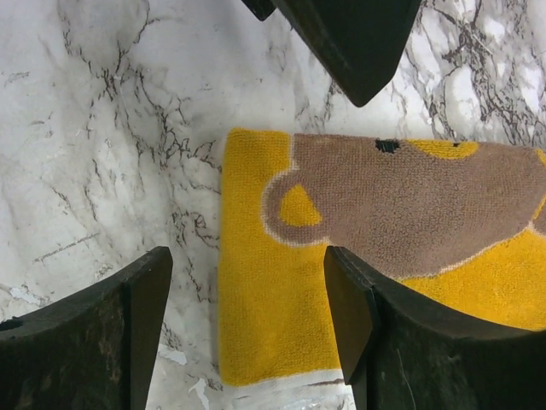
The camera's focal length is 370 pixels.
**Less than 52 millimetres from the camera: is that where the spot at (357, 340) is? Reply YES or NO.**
NO

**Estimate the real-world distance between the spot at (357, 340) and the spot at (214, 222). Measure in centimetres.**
Close to 10.6 centimetres.

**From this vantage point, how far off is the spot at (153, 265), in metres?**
It's roughly 0.121 metres from the lens.

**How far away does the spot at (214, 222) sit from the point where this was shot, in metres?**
I'd estimate 0.188 metres.

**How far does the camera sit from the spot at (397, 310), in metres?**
Its depth is about 0.081 metres.

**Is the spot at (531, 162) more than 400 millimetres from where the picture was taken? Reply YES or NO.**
NO

